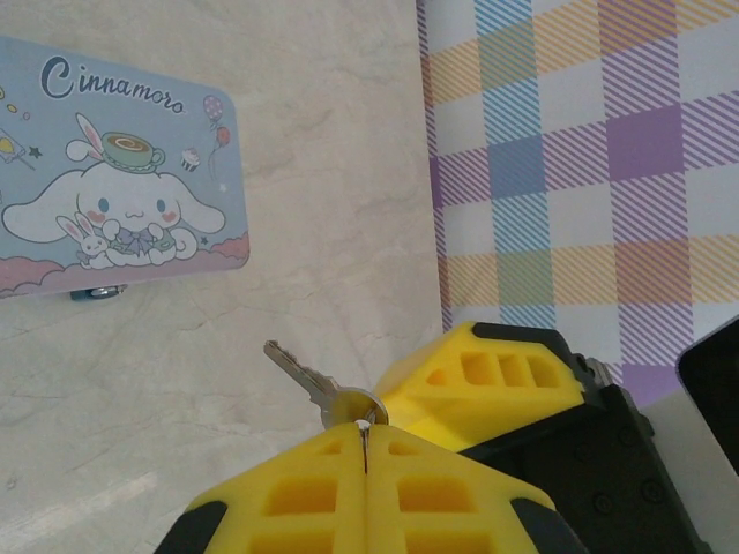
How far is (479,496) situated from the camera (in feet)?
0.208

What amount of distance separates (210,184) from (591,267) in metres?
0.570

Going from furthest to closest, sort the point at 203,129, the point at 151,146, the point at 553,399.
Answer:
the point at 203,129
the point at 151,146
the point at 553,399

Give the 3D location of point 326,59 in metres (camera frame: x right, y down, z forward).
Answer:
(-0.044, -0.260, 0.536)

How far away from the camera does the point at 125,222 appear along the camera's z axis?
0.871 feet

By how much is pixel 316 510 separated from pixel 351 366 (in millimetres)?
484

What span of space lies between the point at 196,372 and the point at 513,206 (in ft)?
1.804

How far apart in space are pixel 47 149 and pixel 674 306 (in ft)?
2.322

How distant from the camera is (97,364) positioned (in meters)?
0.319

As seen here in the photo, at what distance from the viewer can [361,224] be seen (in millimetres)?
581

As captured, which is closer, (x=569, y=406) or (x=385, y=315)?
(x=569, y=406)

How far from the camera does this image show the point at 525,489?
6.5cm

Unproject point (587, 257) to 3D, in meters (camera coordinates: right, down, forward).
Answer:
(0.333, -0.030, 0.669)

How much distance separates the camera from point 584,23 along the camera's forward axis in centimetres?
64.1

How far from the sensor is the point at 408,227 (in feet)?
2.207

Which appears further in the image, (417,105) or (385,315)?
(417,105)

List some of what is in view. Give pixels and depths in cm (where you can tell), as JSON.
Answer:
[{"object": "key", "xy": [303, 375]}, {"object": "tin", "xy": [116, 173], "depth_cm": 26.2}]

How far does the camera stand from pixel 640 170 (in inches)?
24.39
